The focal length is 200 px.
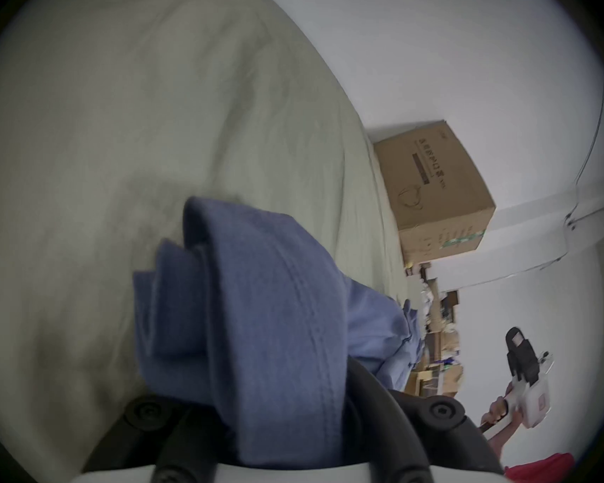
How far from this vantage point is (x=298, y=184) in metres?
0.139

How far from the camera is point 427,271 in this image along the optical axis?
261.5 cm

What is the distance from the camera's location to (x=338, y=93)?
0.494 m

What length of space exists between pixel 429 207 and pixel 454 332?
216.1 cm

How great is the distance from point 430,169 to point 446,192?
0.517 ft

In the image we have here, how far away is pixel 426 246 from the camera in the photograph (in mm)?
940

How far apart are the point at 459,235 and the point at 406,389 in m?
1.086

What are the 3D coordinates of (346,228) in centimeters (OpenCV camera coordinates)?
(4.7, -1.4, 20.7)

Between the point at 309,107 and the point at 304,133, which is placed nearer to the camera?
the point at 304,133

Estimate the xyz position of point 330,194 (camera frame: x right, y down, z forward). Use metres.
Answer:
(0.028, -0.046, 0.190)

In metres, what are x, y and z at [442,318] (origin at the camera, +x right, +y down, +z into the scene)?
(1.814, 0.965, 2.044)

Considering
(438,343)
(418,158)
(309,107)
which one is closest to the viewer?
(309,107)

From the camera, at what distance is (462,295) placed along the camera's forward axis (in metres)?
2.356

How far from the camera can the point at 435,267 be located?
2558 millimetres

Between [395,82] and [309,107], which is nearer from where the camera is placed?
[309,107]

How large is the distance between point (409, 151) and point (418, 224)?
44.1 cm

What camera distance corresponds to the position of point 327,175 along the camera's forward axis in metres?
0.195

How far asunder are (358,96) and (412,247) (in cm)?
81.5

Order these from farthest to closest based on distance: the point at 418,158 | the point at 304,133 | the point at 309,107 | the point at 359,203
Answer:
the point at 418,158 > the point at 359,203 > the point at 309,107 > the point at 304,133

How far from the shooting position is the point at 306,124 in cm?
18.0

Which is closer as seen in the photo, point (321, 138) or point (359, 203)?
point (321, 138)

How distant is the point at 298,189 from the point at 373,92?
1003 mm

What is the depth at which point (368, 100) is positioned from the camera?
81.4 cm
